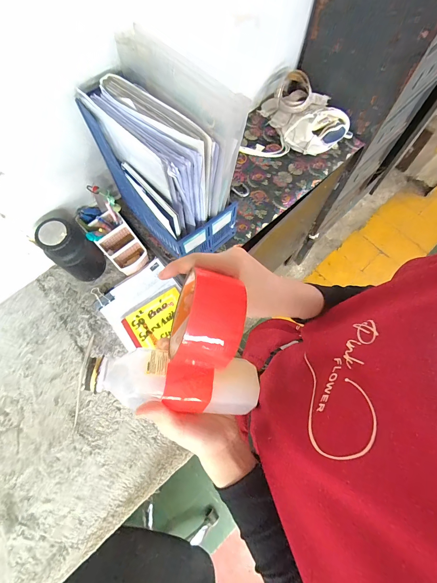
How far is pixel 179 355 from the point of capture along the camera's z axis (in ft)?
0.80

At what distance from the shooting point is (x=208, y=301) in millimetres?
247

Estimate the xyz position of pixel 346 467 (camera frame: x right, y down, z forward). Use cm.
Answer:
(9.2, 12.7, 19.9)

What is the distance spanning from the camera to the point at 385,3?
58.1cm

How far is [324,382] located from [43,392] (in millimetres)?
701

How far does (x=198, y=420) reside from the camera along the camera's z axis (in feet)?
0.95

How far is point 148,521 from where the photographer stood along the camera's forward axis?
3.731ft

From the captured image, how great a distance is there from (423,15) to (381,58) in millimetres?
134

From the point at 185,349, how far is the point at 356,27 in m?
0.90

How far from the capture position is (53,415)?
26.50 inches

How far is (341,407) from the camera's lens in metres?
0.24

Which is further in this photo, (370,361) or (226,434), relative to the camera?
(226,434)

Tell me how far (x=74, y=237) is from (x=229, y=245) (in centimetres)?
37.6

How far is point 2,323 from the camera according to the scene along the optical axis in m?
0.73

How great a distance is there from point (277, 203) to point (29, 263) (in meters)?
0.72

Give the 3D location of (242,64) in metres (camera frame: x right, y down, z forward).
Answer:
(0.092, -0.862, 1.042)

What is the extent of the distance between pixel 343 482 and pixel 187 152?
1.494 feet

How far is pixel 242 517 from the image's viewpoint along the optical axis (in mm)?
298

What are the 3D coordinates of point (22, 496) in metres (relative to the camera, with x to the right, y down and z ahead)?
(-0.437, 0.456, 0.612)

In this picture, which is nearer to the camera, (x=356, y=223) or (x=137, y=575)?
(x=137, y=575)

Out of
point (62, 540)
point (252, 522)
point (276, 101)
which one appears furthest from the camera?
point (276, 101)

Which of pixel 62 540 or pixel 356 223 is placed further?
pixel 356 223

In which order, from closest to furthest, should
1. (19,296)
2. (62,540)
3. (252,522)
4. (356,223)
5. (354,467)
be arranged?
(354,467) → (252,522) → (62,540) → (19,296) → (356,223)
